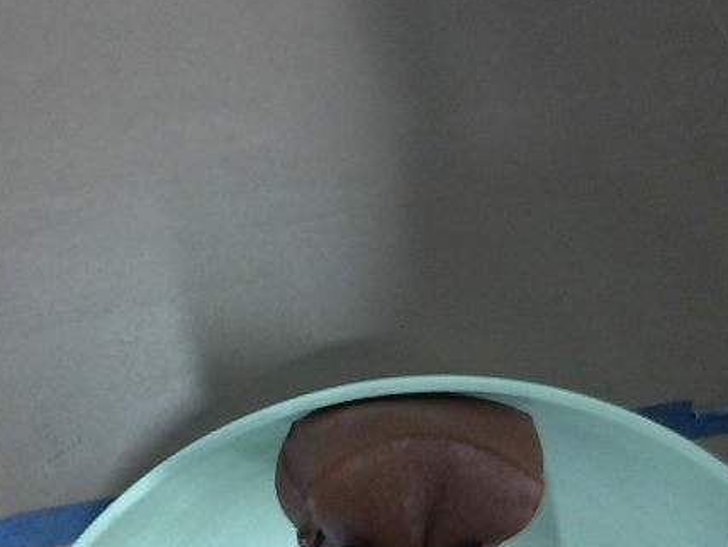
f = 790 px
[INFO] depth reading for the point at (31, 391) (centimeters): 18.5
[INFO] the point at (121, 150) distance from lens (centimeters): 18.0
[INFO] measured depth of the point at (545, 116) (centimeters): 18.2
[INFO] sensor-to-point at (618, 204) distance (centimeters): 18.5
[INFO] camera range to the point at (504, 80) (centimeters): 18.1
